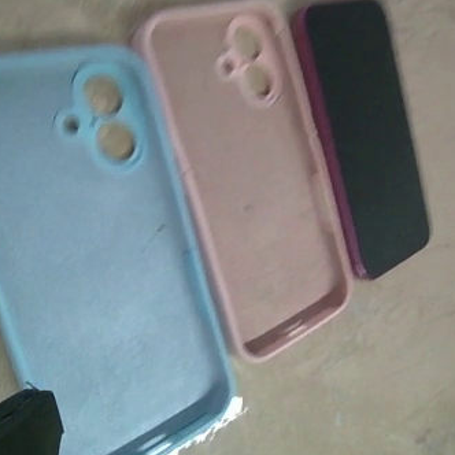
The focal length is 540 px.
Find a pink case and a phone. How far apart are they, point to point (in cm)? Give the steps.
Pink case: at (248, 151), depth ≈ 24.1 cm
Phone: at (343, 37), depth ≈ 27.6 cm
Offset in the image plane ≈ 8.0 cm
Depth offset = 27.6 − 24.1 = 3.5 cm
Total distance = √(offset in the image plane² + depth offset²) = √(8.0² + 3.5²) = 8.7 cm
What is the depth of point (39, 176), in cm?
18.3
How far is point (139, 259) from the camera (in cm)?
20.6
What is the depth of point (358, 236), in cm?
28.1
